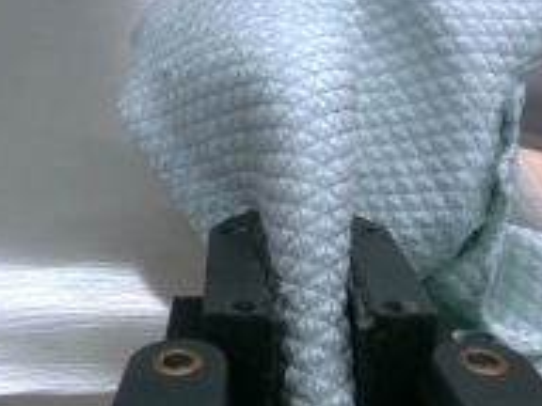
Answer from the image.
Prompt: Would the surface at [534, 398] be farther from the viewpoint than the surface at [340, 269]? True or false?
Response: False

Prompt: How far from the camera would you say the surface at [379, 305] is?
Response: Roughly 7.8 cm

Prompt: The surface at [213, 365] is less than 3 cm from camera, true? True or false?
Response: False

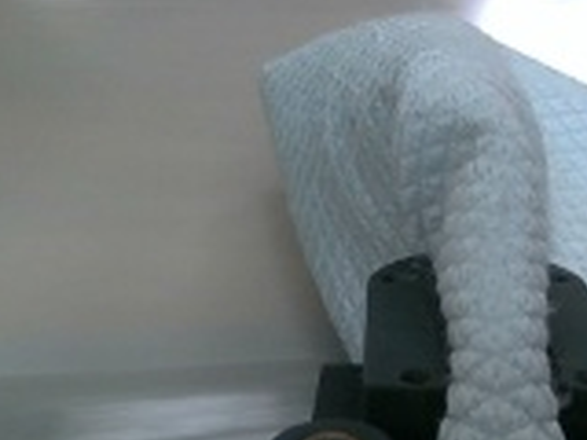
Prompt: How far from the camera would you say the surface at [438, 144] is?
Response: Roughly 9.6 cm

Prompt: The surface at [475, 240] is less than 18 cm from camera, true? True or false?
Response: True

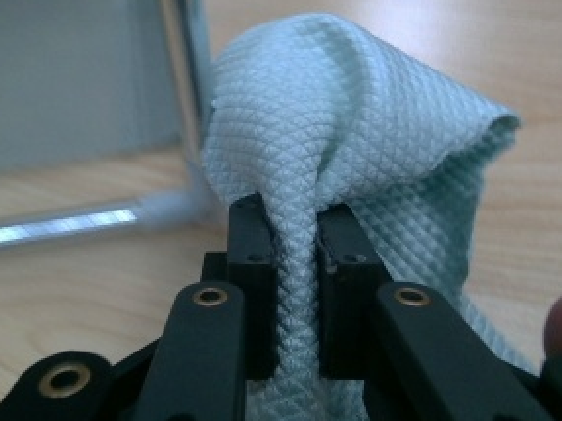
Prompt: How far from the camera would you say the surface at [253, 280] is?
Response: Roughly 7.7 cm

Prompt: The surface at [420, 161] is less than 7 cm from camera, true? True or false?
Response: False

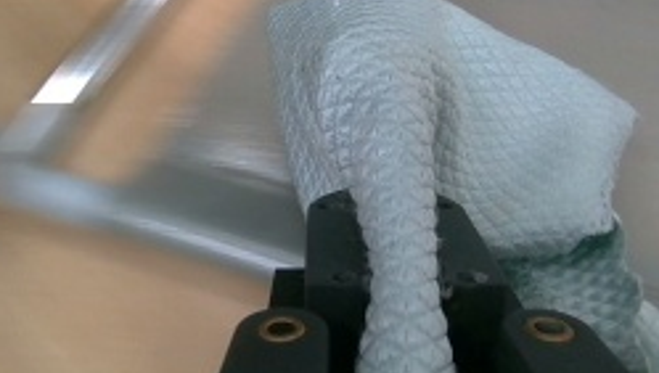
Prompt: How far from the camera would you say the surface at [170, 297] is?
Response: Roughly 12.3 cm

Prompt: The surface at [123, 25] is less than 7.5 cm from camera, true? True or false?
Response: False

